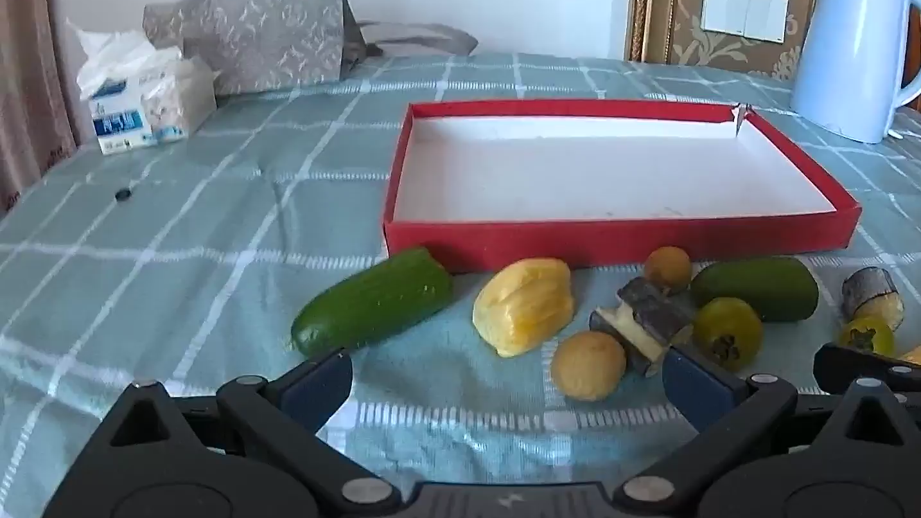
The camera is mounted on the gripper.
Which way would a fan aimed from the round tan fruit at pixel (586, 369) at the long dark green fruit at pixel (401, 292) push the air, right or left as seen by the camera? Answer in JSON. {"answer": "left"}
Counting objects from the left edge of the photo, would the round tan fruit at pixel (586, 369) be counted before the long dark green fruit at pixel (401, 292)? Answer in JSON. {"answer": "no"}
